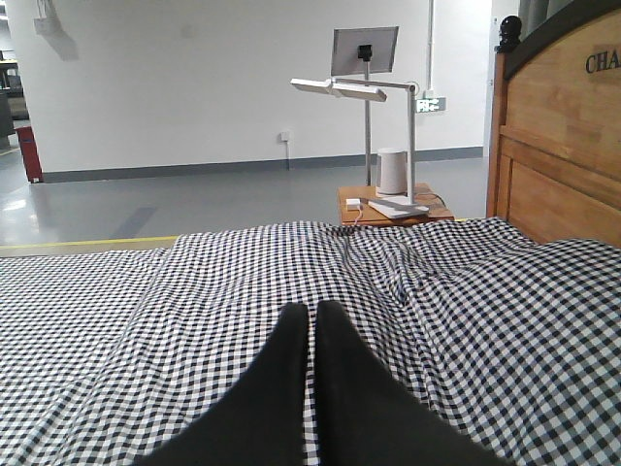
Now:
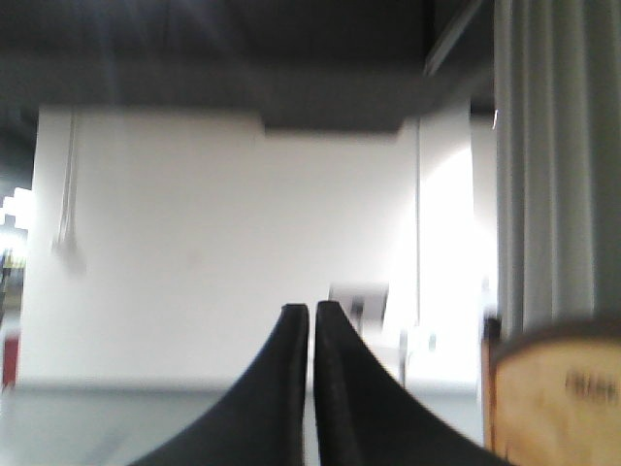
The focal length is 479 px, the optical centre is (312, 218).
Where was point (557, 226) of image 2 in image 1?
out of view
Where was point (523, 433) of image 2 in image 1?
[532, 133]
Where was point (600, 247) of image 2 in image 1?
out of view
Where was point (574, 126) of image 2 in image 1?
out of view
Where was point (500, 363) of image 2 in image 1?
[515, 70]
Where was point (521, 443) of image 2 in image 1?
[529, 143]
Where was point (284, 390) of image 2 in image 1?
on the gripper
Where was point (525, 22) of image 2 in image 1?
out of view
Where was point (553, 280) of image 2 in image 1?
out of view
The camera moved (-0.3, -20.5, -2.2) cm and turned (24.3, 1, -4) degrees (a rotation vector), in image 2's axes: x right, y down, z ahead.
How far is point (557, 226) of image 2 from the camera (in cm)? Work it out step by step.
In image 1: out of view, so can't triangulate
Estimated depth ≈ 151.4 cm
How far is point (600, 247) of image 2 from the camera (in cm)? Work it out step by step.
In image 1: out of view, so can't triangulate
Estimated depth ≈ 133.9 cm
